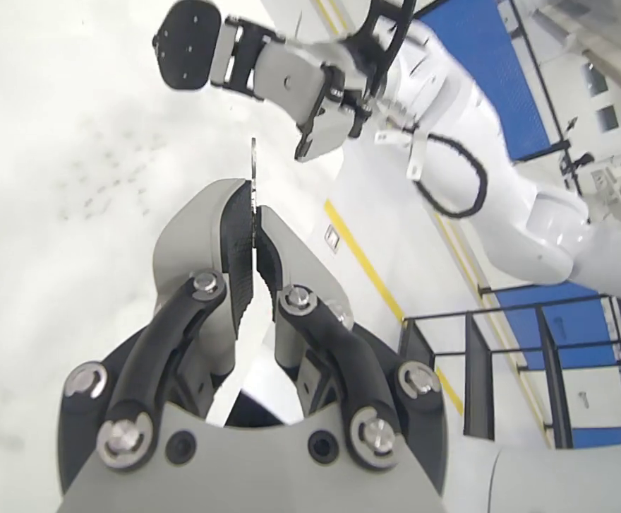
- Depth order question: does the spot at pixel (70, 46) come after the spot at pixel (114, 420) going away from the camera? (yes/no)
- yes
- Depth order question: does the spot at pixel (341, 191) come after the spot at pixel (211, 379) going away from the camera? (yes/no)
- yes
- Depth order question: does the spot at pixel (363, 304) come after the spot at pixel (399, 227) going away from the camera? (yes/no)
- no
